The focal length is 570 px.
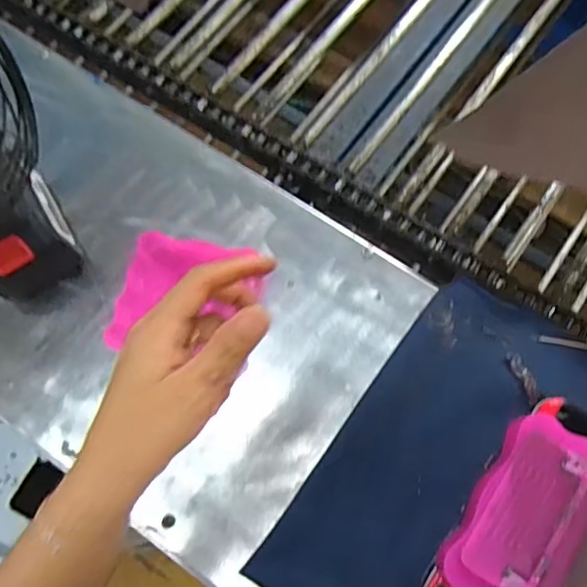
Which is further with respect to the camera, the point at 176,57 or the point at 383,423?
the point at 176,57

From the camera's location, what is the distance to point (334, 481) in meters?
0.431

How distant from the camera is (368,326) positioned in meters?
0.477

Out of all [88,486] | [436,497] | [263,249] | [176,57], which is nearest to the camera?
[88,486]

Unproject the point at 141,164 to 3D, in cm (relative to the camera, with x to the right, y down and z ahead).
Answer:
(-13.3, -11.6, 57.3)

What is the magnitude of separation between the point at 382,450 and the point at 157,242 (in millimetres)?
262

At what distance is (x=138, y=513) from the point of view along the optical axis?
45.3 centimetres

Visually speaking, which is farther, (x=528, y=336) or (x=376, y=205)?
(x=376, y=205)

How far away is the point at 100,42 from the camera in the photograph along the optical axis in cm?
66.6

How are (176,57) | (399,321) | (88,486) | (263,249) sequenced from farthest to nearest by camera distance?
1. (176,57)
2. (263,249)
3. (399,321)
4. (88,486)

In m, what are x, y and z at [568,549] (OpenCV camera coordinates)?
(0.147, 0.137, 0.271)

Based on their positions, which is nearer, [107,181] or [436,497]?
[436,497]

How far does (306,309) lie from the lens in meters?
0.490

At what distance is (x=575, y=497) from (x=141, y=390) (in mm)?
235

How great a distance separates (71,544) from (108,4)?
593 mm

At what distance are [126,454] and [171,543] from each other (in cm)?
18.6

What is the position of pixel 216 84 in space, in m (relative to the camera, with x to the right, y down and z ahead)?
(-0.070, -0.209, 0.621)

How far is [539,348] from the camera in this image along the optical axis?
43.7 centimetres

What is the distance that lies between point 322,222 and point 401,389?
0.558ft

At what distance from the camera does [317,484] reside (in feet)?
1.419

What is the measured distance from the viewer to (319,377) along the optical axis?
472 millimetres

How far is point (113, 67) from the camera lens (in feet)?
2.117

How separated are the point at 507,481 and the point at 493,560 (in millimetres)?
42
